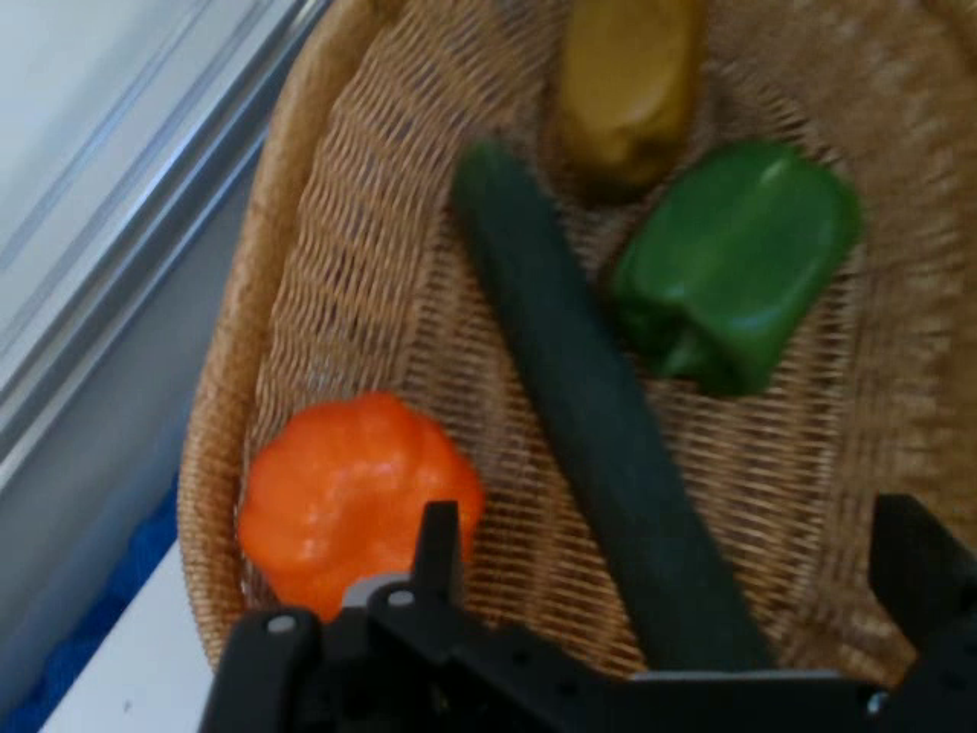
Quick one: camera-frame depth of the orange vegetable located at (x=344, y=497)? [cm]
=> 29.4
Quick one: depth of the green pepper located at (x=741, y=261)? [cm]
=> 29.8
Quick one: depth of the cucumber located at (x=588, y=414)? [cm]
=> 30.4
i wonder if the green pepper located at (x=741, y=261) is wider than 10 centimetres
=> No.
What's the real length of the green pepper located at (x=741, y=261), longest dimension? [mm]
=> 89
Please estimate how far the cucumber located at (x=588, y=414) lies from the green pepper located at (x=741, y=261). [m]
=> 0.070
